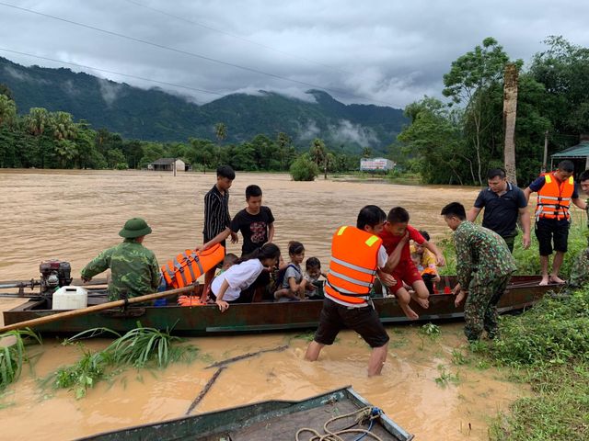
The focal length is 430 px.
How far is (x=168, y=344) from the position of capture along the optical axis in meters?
4.68

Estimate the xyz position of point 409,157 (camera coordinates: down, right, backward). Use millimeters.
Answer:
(-9932, 18196, -67250)

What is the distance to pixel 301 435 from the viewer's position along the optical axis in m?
2.72

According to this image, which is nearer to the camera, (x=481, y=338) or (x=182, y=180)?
(x=481, y=338)

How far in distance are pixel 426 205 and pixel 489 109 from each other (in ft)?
53.6

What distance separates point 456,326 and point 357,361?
5.84 feet

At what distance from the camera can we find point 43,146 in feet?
204

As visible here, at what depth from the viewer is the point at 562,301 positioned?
535cm

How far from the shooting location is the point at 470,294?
4641 millimetres

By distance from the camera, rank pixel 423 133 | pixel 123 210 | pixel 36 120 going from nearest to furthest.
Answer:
pixel 123 210, pixel 423 133, pixel 36 120

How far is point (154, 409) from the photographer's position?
368cm

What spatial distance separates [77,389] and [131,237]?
1.54 m

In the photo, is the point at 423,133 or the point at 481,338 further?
the point at 423,133

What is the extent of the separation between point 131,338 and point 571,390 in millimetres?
4198

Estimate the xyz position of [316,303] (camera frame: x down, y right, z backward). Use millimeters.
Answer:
(990, 257, -5074)

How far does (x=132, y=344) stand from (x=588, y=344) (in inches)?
181

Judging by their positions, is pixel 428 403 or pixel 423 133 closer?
pixel 428 403

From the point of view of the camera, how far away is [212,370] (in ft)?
14.3

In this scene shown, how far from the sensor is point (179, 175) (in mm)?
60750

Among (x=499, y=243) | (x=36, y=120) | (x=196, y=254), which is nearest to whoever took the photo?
(x=499, y=243)

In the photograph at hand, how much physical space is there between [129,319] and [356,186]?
36346 mm

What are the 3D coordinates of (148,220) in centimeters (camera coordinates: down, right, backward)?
(-2, -542, -1585)

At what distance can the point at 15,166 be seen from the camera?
2336 inches
